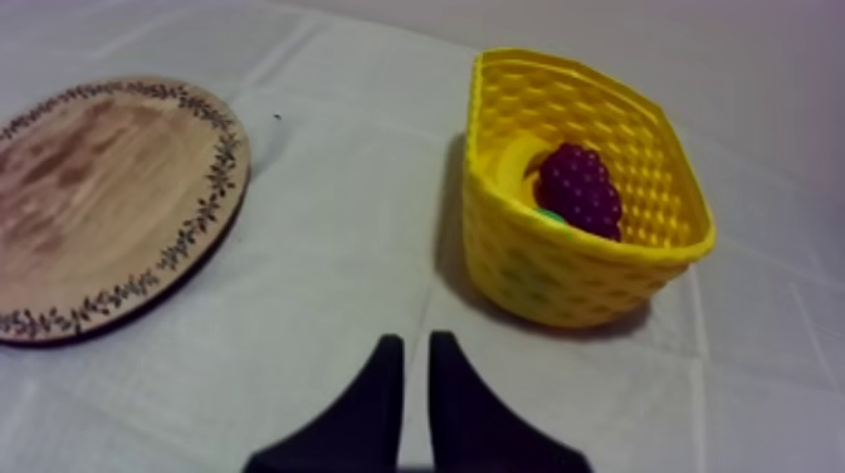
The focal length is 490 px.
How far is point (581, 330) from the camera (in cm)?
34.4
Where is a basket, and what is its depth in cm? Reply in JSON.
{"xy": [555, 271], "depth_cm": 28.1}
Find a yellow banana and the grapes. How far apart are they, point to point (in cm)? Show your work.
Yellow banana: at (516, 164), depth ≈ 42.3 cm
Grapes: at (580, 186), depth ≈ 38.7 cm
Offset across the image ≈ 5.3 cm
Depth offset = 42.3 − 38.7 = 3.6 cm
Distance = √(offset across the image² + depth offset²) = √(5.3² + 3.6²) = 6.4 cm
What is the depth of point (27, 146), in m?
0.334
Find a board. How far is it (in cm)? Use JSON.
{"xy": [99, 189], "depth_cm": 32.6}
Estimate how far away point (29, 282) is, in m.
0.255
